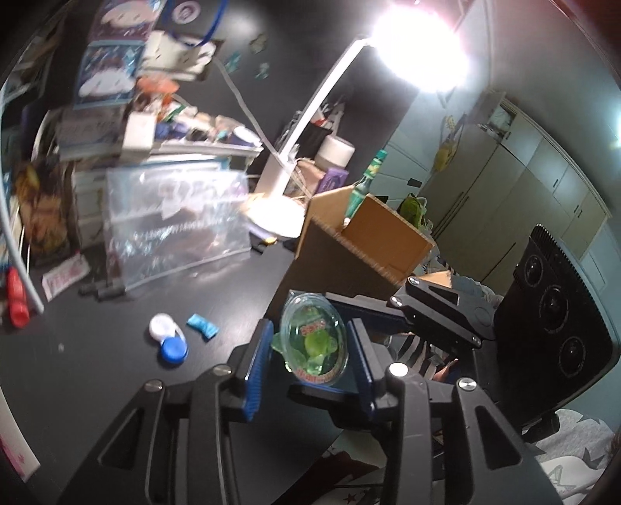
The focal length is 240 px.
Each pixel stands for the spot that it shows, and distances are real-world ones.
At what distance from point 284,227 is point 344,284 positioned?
0.29 metres

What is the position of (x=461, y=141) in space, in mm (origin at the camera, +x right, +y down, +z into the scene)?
(1659, -1315, 1956)

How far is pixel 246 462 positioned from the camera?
17.2 cm

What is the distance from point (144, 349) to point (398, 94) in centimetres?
75.8

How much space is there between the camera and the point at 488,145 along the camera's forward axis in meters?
1.79

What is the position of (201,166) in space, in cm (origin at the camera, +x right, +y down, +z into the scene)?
(-15.9, -14.1, 30.4)

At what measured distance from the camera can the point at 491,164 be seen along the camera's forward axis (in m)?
1.83

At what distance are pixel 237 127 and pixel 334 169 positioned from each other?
309 millimetres

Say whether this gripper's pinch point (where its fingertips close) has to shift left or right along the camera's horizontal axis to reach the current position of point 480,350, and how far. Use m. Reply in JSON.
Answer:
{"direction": "right", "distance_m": 0.107}

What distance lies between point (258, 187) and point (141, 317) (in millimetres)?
375

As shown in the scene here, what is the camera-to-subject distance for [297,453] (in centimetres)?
20.0

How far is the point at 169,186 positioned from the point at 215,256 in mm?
128

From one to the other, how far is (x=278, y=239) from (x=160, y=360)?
32.0cm

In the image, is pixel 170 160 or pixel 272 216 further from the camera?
pixel 272 216

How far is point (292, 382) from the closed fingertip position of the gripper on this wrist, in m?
0.18

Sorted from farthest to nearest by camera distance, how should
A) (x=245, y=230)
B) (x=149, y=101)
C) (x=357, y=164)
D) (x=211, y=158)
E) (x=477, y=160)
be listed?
(x=477, y=160)
(x=357, y=164)
(x=245, y=230)
(x=211, y=158)
(x=149, y=101)

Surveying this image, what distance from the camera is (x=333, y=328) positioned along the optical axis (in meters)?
0.12

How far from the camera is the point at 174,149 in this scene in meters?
0.26

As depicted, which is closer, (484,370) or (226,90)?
(484,370)

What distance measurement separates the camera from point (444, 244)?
243.0cm

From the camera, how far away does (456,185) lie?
2166 millimetres

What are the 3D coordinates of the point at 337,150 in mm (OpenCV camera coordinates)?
(72, -293, 573)

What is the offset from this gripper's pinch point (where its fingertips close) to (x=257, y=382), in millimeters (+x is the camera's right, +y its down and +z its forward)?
(-20, 12, -47)

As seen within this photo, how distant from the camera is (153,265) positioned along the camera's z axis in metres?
0.26

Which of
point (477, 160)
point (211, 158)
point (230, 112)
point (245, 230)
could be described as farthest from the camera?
point (477, 160)

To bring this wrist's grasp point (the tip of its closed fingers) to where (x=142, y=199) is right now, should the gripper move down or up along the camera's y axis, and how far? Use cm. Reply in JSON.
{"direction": "up", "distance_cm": 11.3}

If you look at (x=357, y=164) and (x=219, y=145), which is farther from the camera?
(x=357, y=164)
